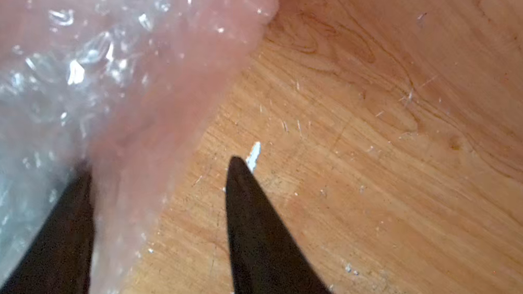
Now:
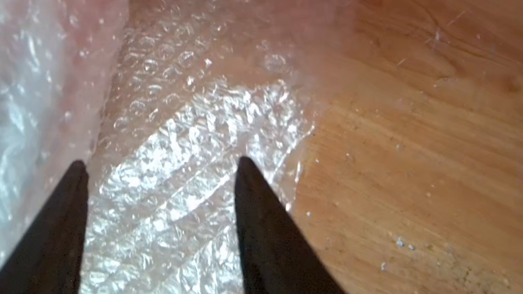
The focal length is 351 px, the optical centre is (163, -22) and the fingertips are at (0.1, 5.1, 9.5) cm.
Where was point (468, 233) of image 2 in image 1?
[400, 263]
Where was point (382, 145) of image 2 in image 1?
[350, 184]
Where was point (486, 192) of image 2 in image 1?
[420, 229]
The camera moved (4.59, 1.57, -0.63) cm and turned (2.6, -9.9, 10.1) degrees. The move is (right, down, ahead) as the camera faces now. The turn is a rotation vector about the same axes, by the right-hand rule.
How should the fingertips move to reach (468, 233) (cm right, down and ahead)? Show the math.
Match in image 1: (400, 263)
Lens distortion: small
Without the rotation = (400, 263) rotated by (-2.6, 9.9, -10.1) degrees = (576, 280)
Disparity in x = 576 - 468 = 108 px
Pixels from centre = 576 - 163 = 413 px
Depth = (focal length * move right - pixels from centre * move ahead) / disparity = (351 * 4.59 - 413 * (-0.63)) / 108 = (1611.09 - (-260.19)) / 108 = 1871.28 / 108 = 17.3 cm
Right of the camera ≈ 15.1 cm
Down from the camera ≈ 11.7 cm
Offset = (right, down, depth) - fingertips = (15.1, 11.7, 17.3) - (0.1, 5.1, 9.5) = (15.0, 6.6, 7.8) cm
Is that point where the fingertips would close? no
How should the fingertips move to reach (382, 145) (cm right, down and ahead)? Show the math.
Match in image 1: (350, 184)
Lens distortion: small
Without the rotation = (350, 184) rotated by (-2.6, 9.9, -10.1) degrees = (486, 187)
Disparity in x = 486 - 382 = 104 px
Pixels from centre = 486 - 163 = 323 px
Depth = (focal length * move right - pixels from centre * move ahead) / disparity = (351 * 4.59 - 323 * (-0.63)) / 104 = (1611.09 - (-203.49)) / 104 = 1814.58 / 104 = 17.4 cm
Right of the camera ≈ 10.9 cm
Down from the camera ≈ 7.7 cm
Offset = (right, down, depth) - fingertips = (10.9, 7.7, 17.4) - (0.1, 5.1, 9.5) = (10.8, 2.6, 7.9) cm
Is that point where the fingertips would close? no
